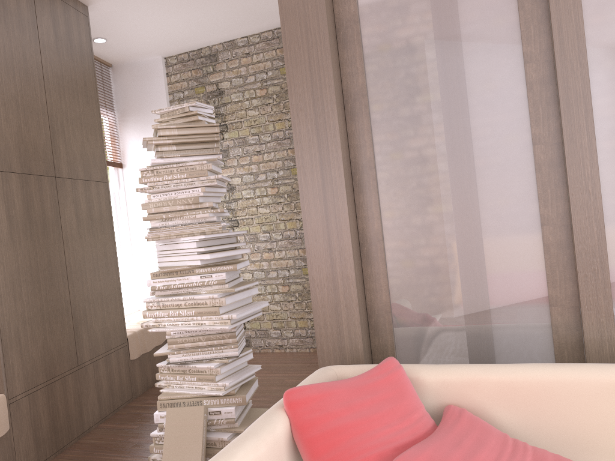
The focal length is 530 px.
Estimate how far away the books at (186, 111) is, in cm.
321.6
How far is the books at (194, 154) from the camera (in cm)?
321.2
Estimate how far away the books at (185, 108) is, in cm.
320.6
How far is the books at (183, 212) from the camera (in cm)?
322.0
